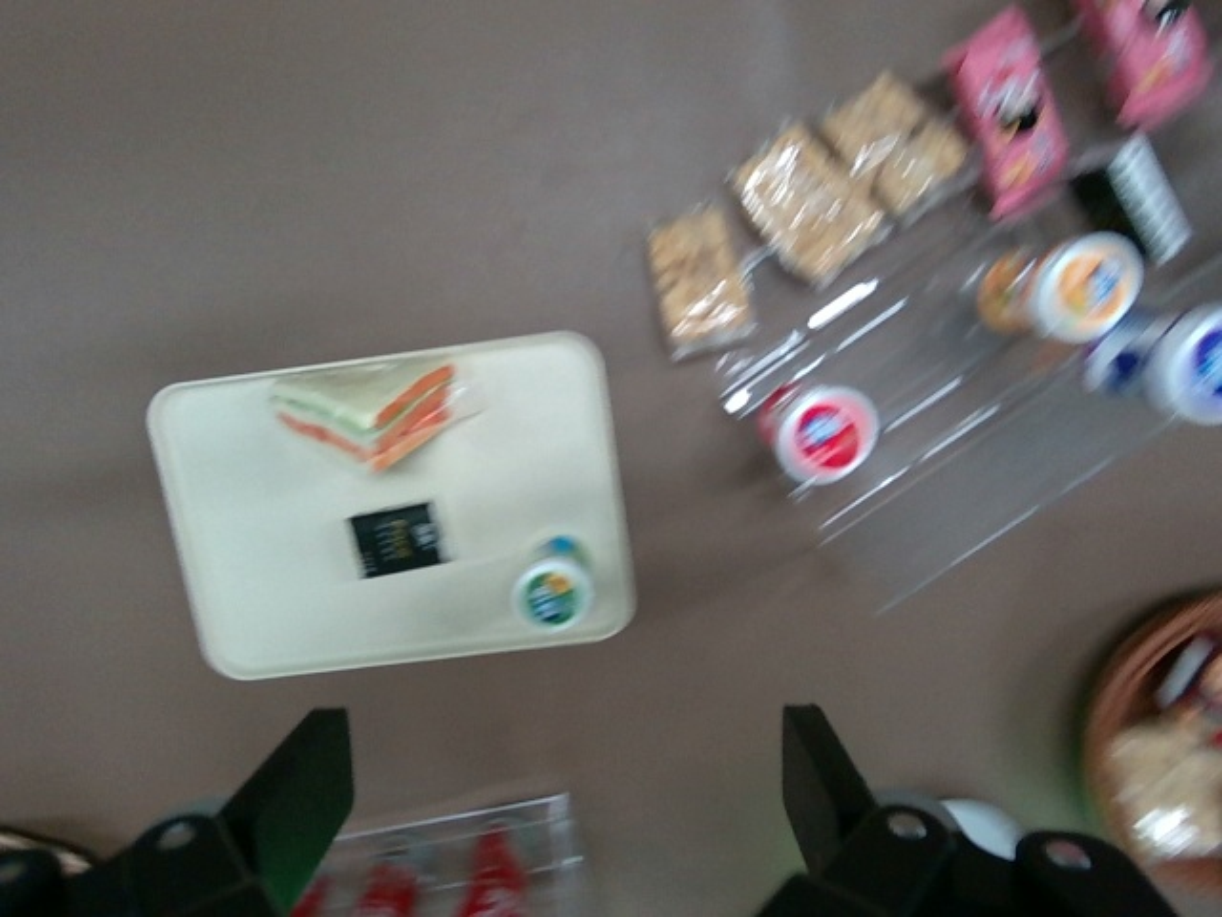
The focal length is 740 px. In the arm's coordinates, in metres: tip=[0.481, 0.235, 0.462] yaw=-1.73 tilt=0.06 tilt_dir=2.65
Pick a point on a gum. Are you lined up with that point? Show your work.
Gum: at (556, 591)
Going straight down, the gripper lands at: (620, 421)
Gap right in the picture ≈ -0.049 m
Gap up in the picture ≈ -0.117 m
Picture right, in the arm's axes = (cos(yaw), sin(yaw)) = (cos(-1.73), sin(-1.73)) = (-0.159, -0.987)
Picture up, in the arm's axes = (-sin(yaw), cos(yaw)) = (0.987, -0.159)
Move = gap right · picture right + gap up · picture up = -0.049 · (-0.159, -0.987) + (-0.117) · (0.987, -0.159) = (-0.108, 0.067) m
New position = tip + move = (0.481, 0.235) + (-0.108, 0.067) = (0.373, 0.302) m
Distance to move = √((-0.108)² + 0.067²) = 0.127 m
Lined up (within 0.02 m)? 0.127 ≥ 0.02, so no
